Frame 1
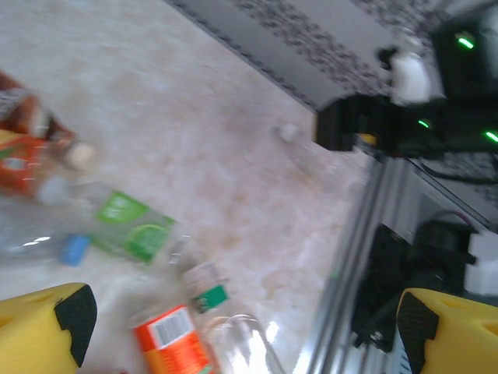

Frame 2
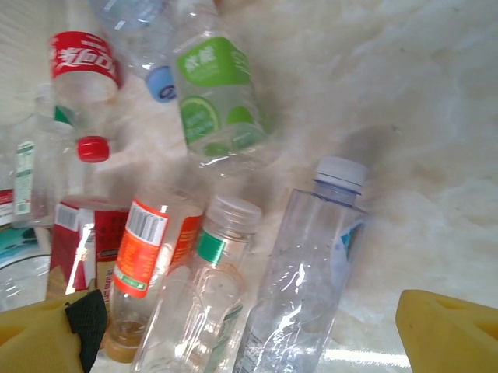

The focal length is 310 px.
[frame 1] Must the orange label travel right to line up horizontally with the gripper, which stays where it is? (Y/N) Y.
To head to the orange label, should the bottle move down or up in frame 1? down
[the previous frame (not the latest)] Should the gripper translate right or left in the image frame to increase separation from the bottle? right
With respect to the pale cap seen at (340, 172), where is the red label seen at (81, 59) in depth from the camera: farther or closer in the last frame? farther
